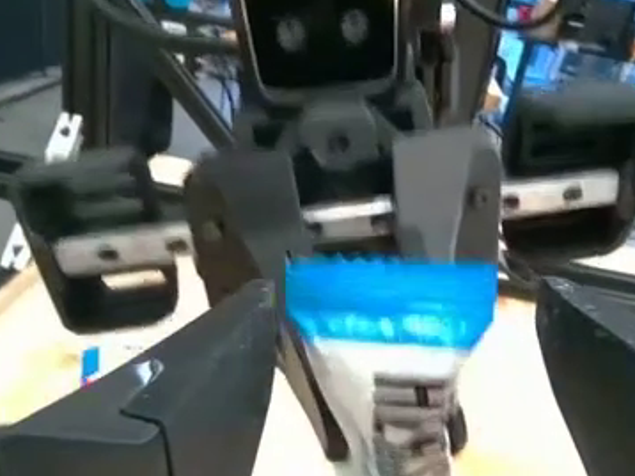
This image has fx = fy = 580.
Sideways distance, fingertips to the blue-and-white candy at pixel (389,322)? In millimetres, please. 7 millimetres left
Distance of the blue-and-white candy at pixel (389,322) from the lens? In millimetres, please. 89 millimetres
